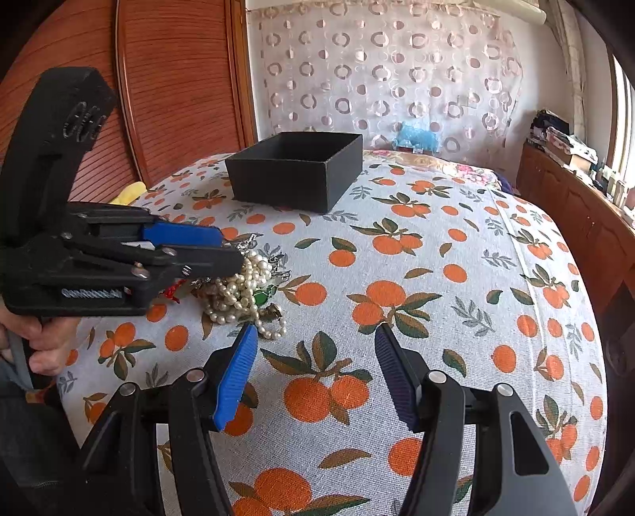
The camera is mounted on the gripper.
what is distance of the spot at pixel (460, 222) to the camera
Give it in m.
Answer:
0.225
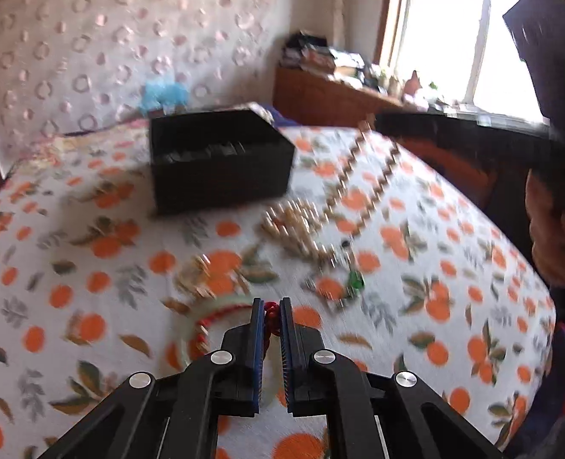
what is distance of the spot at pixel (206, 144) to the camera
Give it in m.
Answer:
0.305
